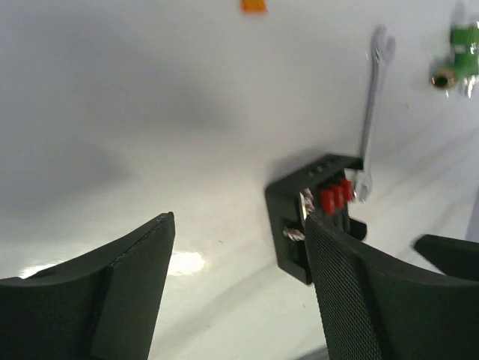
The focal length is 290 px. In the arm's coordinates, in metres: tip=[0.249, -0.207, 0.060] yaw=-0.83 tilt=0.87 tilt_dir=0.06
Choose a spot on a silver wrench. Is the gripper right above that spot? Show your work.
Silver wrench: at (383, 48)
Going straight down, the gripper lands at: (181, 193)
Error right in the image ≈ 0.221 m
Error up in the image ≈ 0.113 m
Image right, in the arm's axes = (cos(yaw), sin(yaw)) = (cos(-0.83), sin(-0.83)) = (0.675, -0.738)
Image up, in the arm's axes = (-sin(yaw), cos(yaw)) = (0.738, 0.675)
Move = error right × image right + error up × image up = 0.221 × (0.675, -0.738) + 0.113 × (0.738, 0.675) = (0.233, -0.087) m
New position = tip + move = (0.249, -0.207) + (0.233, -0.087) = (0.482, -0.294) m
Length of the move = √(0.233² + (-0.087)²) = 0.249 m
Lined up (within 0.02 m)? 0.249 ≥ 0.02, so no
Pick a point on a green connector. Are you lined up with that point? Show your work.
Green connector: at (465, 37)
Going straight down, the gripper lands at: (181, 193)
Error right in the image ≈ 0.380 m
Error up in the image ≈ 0.140 m
Image right, in the arm's axes = (cos(yaw), sin(yaw)) = (cos(-0.83), sin(-0.83)) = (0.675, -0.738)
Image up, in the arm's axes = (-sin(yaw), cos(yaw)) = (0.738, 0.675)
Move = error right × image right + error up × image up = 0.380 × (0.675, -0.738) + 0.140 × (0.738, 0.675) = (0.360, -0.186) m
New position = tip + move = (0.249, -0.207) + (0.360, -0.186) = (0.609, -0.393) m
Length of the move = √(0.360² + (-0.186)²) = 0.405 m
Lined up (within 0.02 m)? 0.405 ≥ 0.02, so no
